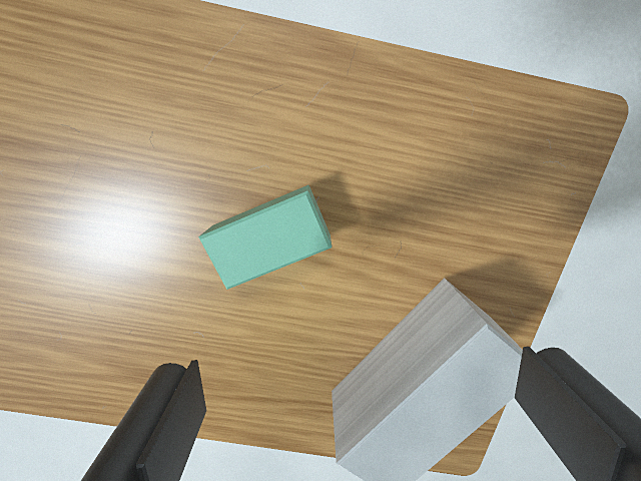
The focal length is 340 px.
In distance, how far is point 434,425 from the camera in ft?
0.495

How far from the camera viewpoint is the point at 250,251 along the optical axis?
0.154 metres

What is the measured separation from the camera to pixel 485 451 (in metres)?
0.220

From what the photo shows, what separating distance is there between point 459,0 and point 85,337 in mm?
257

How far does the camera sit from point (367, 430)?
0.155 metres

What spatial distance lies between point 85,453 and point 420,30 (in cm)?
31.0

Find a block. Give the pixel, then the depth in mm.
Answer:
(266,237), 152 mm

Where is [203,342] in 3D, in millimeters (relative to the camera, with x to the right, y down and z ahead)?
(-67, 59, 195)

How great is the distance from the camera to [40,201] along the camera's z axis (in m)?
0.171

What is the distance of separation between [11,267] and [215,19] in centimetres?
16.6

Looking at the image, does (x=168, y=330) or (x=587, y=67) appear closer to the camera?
(x=587, y=67)

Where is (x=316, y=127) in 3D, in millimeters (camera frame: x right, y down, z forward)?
(-2, -54, 163)

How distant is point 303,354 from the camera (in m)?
0.198

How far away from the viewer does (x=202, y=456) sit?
0.219 meters

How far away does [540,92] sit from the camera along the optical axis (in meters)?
0.159

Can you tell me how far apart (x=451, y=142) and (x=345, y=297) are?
0.097 meters

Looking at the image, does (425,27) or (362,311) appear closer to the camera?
(425,27)

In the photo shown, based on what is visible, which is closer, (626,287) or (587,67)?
(587,67)
